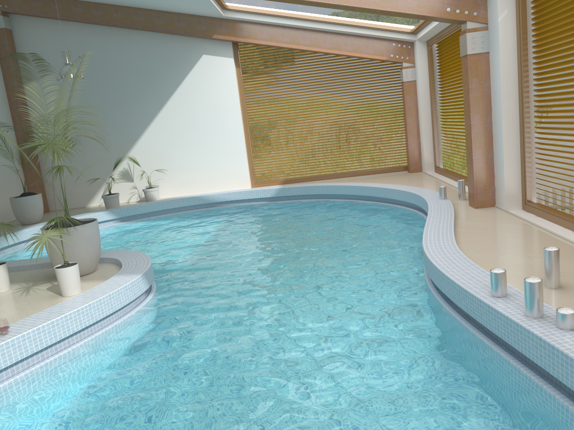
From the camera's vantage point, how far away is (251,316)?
489cm

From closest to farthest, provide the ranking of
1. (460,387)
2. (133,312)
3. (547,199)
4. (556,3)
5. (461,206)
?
(460,387), (133,312), (556,3), (461,206), (547,199)

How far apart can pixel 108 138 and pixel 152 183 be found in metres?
1.58

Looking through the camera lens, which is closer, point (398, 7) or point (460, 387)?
point (460, 387)

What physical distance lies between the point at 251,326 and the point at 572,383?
8.71 feet

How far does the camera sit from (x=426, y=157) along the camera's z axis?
11.8 metres

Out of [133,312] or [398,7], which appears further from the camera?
[398,7]

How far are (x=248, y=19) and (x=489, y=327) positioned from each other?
9.71 meters

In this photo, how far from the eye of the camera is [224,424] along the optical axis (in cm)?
313

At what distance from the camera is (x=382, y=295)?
5.02 meters

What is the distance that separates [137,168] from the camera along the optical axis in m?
12.8

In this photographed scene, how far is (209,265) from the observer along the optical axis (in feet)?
22.8

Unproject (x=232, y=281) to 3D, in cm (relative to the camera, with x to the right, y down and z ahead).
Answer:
(-67, 82, 606)

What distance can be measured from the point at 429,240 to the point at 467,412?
282 cm

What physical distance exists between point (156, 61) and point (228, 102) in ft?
6.67

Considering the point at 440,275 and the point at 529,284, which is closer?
the point at 529,284

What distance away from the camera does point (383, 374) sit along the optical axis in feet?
11.5

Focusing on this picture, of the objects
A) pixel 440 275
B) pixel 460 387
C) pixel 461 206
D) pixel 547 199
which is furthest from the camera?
pixel 547 199

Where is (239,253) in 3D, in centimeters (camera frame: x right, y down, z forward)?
(-70, 58, 737)

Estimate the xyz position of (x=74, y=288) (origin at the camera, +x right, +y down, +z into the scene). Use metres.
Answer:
(-2.29, 0.80, 5.37)

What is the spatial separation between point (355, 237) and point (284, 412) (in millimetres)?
4584

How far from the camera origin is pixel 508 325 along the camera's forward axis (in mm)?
3423

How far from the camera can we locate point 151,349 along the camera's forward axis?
438 centimetres
